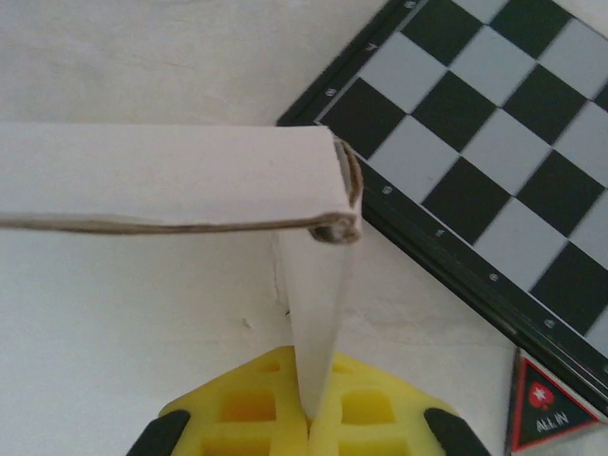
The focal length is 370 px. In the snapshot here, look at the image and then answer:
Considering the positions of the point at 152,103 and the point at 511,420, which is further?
the point at 152,103

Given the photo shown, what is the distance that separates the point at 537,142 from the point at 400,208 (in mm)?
94

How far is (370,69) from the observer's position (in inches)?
9.12

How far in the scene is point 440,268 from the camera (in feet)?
0.809

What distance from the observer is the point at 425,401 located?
6.6 cm

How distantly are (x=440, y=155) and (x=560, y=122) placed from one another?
0.255ft

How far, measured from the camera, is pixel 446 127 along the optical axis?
22.6cm

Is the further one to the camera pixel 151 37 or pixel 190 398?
pixel 151 37

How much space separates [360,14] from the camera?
0.281 m

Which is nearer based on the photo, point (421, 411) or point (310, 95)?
point (421, 411)

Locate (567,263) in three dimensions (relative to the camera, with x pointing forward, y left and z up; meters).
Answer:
(0.214, -0.155, -0.020)

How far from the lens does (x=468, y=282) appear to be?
0.215m

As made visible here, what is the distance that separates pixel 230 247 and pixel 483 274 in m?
0.160

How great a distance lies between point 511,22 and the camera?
235 millimetres

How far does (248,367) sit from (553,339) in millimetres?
204

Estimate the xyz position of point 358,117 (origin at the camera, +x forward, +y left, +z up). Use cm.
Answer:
(22.8, -3.6, 6.8)

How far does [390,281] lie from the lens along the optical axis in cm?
25.4
